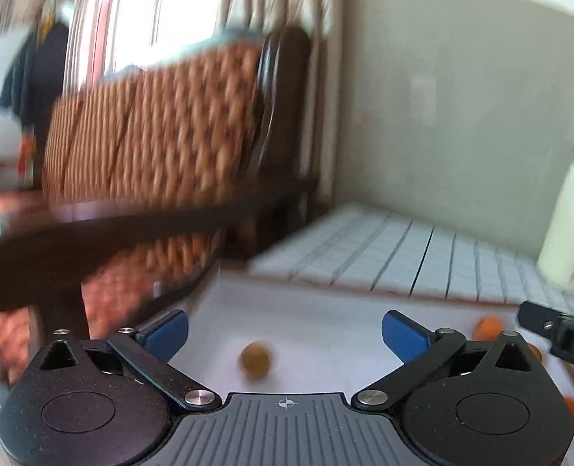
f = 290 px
Q: Compare the depth of the spot at (185,127) and the spot at (447,247). Which is farther? Reply in plain English.
A: Of the spot at (185,127) and the spot at (447,247), the camera is farther from the spot at (185,127).
Q: Compare the depth of the spot at (306,385) and the spot at (503,214). Which is farther? Reply in plain English.
A: Of the spot at (306,385) and the spot at (503,214), the camera is farther from the spot at (503,214).
Q: Compare the depth of the spot at (434,242) and the spot at (50,153). Which is farther? Reply in plain English.
A: Of the spot at (434,242) and the spot at (50,153), the camera is farther from the spot at (50,153).
Q: Tell me the distance from the camera to the spot at (279,96). (Unit: millimeters) Reply in plain English.
A: The depth of the spot at (279,96) is 516 millimetres.
Q: What's the length of the vector from the spot at (306,385) to the spot at (503,214) in millimeters? Reply in plain English.
A: The spot at (306,385) and the spot at (503,214) are 536 millimetres apart.
